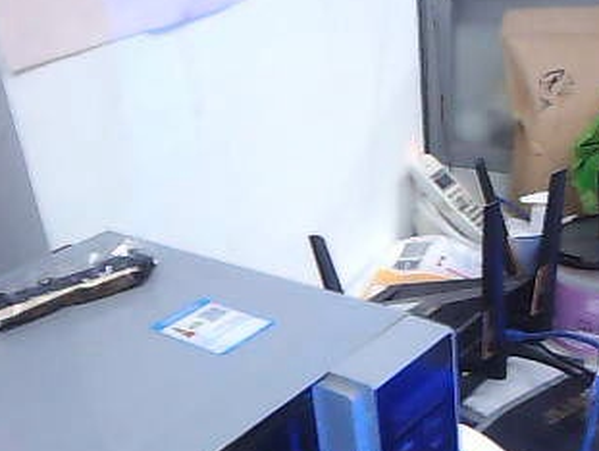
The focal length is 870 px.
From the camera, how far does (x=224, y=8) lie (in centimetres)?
90.7

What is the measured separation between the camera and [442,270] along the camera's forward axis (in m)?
1.11

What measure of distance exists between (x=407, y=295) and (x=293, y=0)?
1.190 feet

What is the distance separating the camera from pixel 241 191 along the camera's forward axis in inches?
38.27

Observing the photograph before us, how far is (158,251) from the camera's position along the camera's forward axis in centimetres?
64.4

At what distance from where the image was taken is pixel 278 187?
1.02 meters

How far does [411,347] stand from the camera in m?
0.48

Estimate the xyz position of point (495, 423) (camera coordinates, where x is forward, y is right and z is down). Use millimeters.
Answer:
(789, 180, 181)

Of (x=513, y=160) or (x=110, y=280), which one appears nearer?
(x=110, y=280)

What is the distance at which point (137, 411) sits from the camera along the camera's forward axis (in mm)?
448

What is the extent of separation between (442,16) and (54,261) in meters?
0.86

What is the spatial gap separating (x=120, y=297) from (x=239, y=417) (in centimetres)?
17.4

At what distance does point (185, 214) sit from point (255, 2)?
0.23 m

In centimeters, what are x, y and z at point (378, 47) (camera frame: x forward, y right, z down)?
(113.1, 10.0, -22.5)

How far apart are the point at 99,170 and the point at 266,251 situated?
0.860 ft

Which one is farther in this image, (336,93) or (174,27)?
(336,93)

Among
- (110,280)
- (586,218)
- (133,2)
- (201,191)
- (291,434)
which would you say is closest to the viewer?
(291,434)

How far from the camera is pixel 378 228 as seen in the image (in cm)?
119.2

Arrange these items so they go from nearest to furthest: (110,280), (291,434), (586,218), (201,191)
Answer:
(291,434), (110,280), (201,191), (586,218)

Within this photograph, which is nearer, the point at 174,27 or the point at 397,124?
the point at 174,27

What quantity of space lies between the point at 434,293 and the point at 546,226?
16.1cm

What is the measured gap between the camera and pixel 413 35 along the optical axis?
3.890 ft

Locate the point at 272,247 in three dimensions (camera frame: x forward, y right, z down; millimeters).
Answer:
(1027, -32, 26)
